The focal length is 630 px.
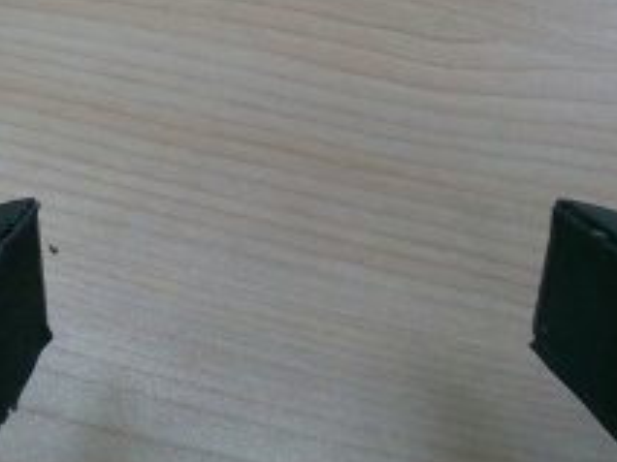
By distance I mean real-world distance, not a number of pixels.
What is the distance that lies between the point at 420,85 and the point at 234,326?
0.259ft

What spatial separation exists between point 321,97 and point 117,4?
66 millimetres

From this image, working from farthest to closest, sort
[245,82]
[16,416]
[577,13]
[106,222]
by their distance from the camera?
1. [577,13]
2. [245,82]
3. [106,222]
4. [16,416]

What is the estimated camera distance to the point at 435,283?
13.3 centimetres

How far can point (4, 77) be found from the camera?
0.153 m

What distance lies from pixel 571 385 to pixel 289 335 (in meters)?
0.050

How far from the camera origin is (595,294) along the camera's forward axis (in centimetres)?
8.8

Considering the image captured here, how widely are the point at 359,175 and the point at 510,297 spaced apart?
4.1cm

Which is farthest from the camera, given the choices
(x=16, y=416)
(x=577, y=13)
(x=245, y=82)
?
(x=577, y=13)

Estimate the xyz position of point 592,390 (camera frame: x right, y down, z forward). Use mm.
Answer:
(37, 21, 91)

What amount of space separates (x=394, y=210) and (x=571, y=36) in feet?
0.254

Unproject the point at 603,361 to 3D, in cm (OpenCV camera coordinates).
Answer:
(3.8, 1.7, 8.8)

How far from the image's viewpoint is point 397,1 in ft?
0.581

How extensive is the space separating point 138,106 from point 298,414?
0.272 feet

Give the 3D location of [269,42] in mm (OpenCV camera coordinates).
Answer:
(-11, -51, 166)

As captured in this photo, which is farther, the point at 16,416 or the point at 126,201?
the point at 126,201

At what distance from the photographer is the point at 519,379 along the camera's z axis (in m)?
0.124

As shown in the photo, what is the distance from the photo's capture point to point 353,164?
147 mm

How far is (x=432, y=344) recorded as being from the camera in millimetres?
126

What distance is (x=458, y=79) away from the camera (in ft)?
0.535

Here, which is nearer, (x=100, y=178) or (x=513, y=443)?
(x=513, y=443)

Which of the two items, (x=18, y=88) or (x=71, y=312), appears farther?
(x=18, y=88)

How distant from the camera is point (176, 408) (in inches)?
4.54
